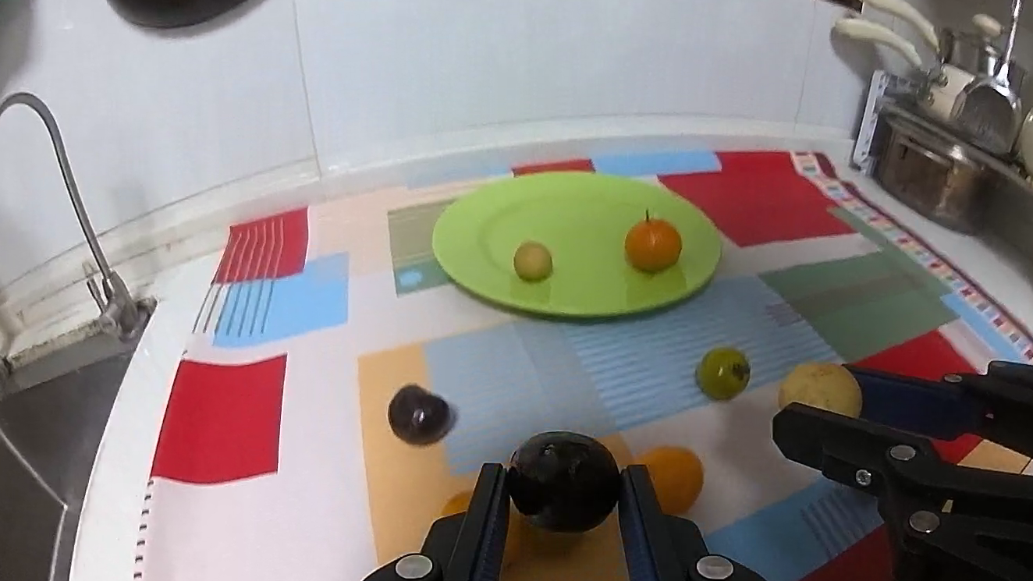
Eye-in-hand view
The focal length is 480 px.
Question: For someone looking through this camera's viewfinder, is the tan fruit at (821, 391) on their right or left?
Answer: right

Question: Does reaching the small yellow fruit at (532, 260) with the camera take a longer move than reaching the dark plum?
Answer: yes

Question: Stitching this image onto the left end of a panorama, would the green fruit at (723, 373) sit nearer the stitch line than the far edge?
Answer: yes

Question: With a dark bar growing down from the image's top, would the dark plum stay uncovered longer than the tan fruit at (821, 391)?
Answer: yes

Question: Tapping the green fruit at (723, 373) on its right side as the camera sees it: will that move the green fruit at (723, 373) away from the dark plum?
Answer: no

Question: Suppose a coordinate system puts the small yellow fruit at (532, 260) at a lower x than the tan fruit at (821, 391). Toward which image side, right or left, does x increase?
Answer: right

